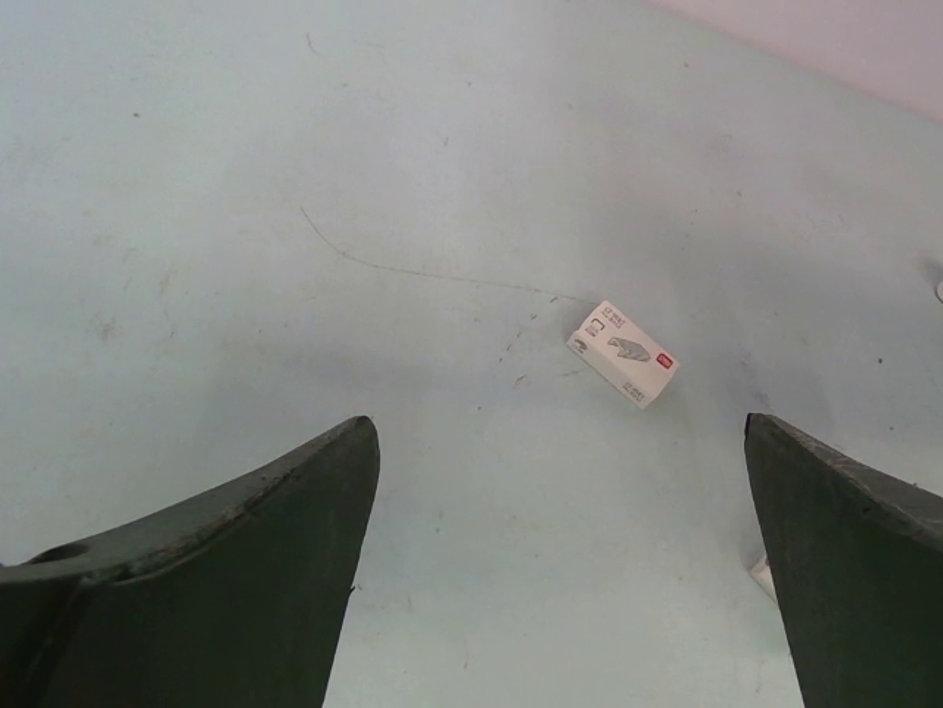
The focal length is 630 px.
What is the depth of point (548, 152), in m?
0.425
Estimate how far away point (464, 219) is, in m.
0.362
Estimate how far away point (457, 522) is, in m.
0.267
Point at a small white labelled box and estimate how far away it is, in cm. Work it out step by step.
Location: (609, 339)
Edge pixels: (585, 321), (663, 388)
Size in the image = sqrt((663 - 585)**2 + (388 - 321)**2) = 103 px
Real size ~ 5.3 cm
Distance = focal length * real size / size in the image = 630 * 5.3 / 103 = 32.4 cm
